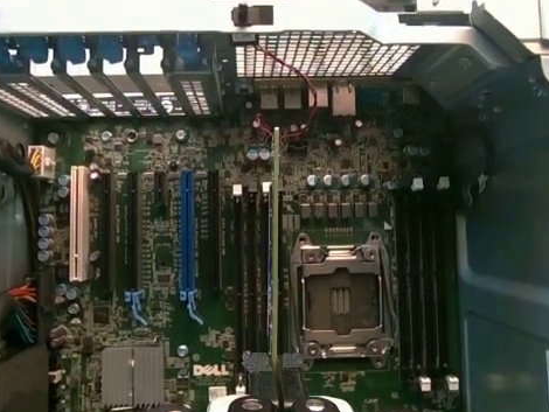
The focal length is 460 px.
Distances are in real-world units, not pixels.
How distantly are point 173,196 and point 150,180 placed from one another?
0.074ft

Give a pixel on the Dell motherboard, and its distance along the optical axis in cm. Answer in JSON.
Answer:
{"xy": [213, 353], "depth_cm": 35.1}

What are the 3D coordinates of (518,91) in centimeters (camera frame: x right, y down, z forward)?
(14.0, -6.6, 26.7)

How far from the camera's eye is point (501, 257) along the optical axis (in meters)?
0.31

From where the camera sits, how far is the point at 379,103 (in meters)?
0.37

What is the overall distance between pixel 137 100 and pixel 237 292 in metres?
0.16

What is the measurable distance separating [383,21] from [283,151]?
149 millimetres

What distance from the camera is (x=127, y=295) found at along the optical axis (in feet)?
1.10

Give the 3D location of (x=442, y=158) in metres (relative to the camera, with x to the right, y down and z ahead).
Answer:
(0.132, -0.038, 0.368)

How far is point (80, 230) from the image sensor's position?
0.33 metres

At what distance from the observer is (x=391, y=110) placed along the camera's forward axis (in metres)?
0.37

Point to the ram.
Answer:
(277, 256)

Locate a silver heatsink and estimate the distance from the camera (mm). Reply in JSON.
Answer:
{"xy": [133, 377], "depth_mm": 339}

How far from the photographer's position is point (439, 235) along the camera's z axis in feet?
1.20

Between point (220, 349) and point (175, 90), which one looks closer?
point (175, 90)

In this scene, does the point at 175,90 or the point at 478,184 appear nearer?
the point at 175,90

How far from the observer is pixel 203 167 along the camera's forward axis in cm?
35.7

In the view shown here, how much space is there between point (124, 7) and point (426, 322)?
30.2cm

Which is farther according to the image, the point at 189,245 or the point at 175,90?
the point at 189,245

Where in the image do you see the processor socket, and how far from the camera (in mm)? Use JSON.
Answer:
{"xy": [346, 295], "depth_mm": 358}

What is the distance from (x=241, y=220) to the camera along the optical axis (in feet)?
1.16
